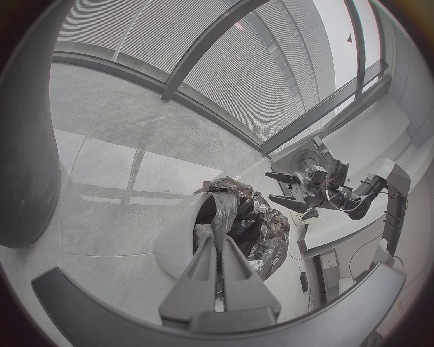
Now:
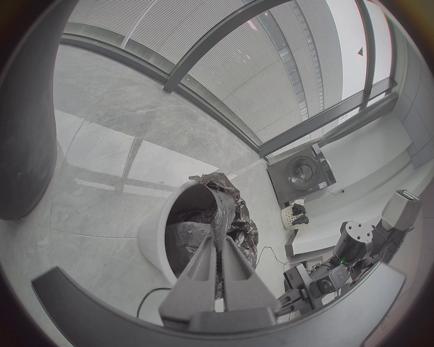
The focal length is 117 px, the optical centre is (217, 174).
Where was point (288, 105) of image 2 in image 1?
[285, 101]
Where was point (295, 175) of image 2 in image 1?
[300, 170]
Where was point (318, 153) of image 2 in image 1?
[320, 145]
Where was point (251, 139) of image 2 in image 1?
[252, 138]
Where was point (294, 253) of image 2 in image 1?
[307, 248]
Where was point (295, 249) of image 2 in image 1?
[307, 243]
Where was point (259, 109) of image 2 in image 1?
[257, 108]
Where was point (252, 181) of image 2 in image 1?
[259, 181]
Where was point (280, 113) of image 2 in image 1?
[278, 110]
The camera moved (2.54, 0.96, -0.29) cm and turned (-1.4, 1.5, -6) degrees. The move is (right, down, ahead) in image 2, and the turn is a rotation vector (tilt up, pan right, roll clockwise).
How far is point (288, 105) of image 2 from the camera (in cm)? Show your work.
Match in image 1: (285, 101)
Lens distortion: too large to triangulate
Depth by eye ≈ 101.6 cm
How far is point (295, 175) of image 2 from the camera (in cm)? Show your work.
Match in image 1: (300, 170)
Lens distortion: too large to triangulate
Depth by eye ≈ 140.0 cm
